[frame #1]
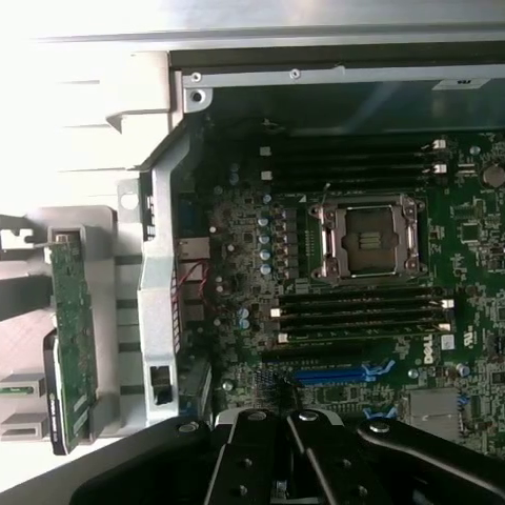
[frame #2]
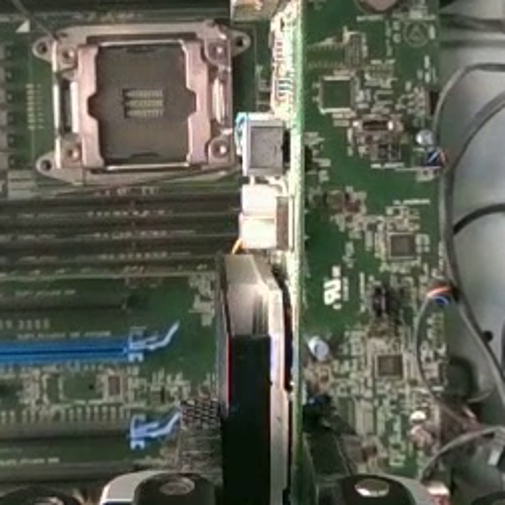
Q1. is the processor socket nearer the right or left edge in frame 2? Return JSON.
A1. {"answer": "left"}

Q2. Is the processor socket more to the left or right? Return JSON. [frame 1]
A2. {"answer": "right"}

